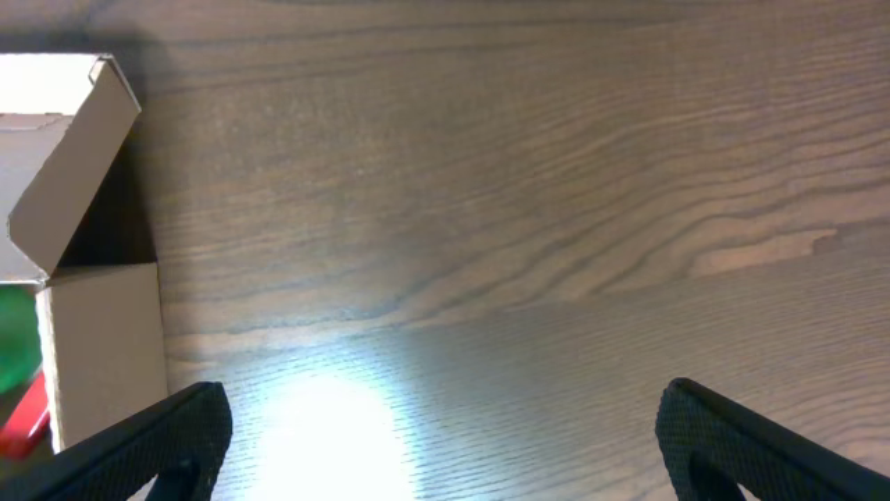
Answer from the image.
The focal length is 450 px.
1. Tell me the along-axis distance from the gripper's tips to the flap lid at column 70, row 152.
16.5 centimetres.
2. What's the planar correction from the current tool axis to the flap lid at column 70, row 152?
Left by 19.9 centimetres / up by 1.9 centimetres.
